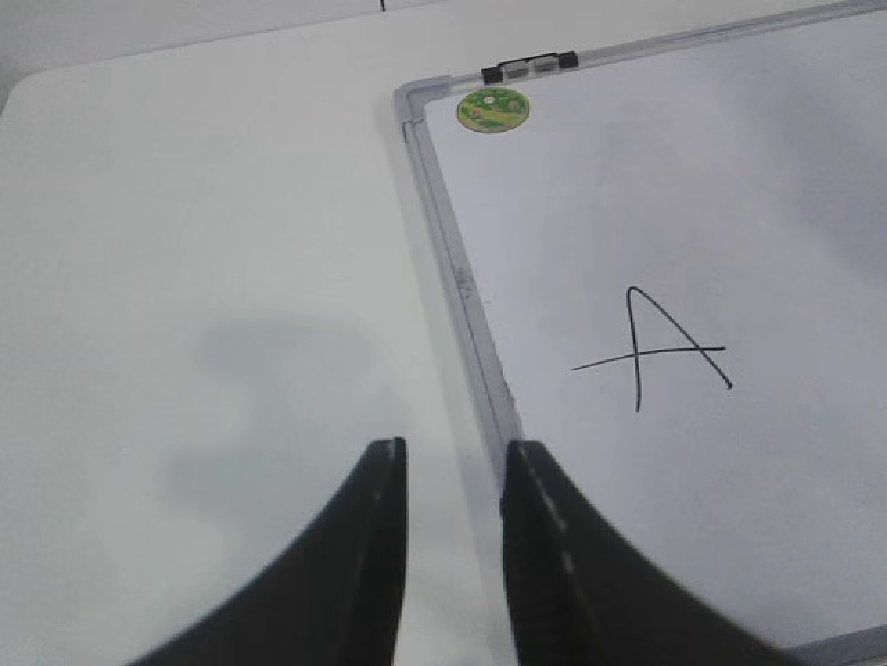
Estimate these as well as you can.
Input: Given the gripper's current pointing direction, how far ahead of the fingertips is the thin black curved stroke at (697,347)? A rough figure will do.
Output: 10 in
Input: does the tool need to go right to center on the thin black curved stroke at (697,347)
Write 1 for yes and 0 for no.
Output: 1
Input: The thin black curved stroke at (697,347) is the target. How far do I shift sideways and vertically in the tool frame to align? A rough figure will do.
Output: right 5 in, down 3 in
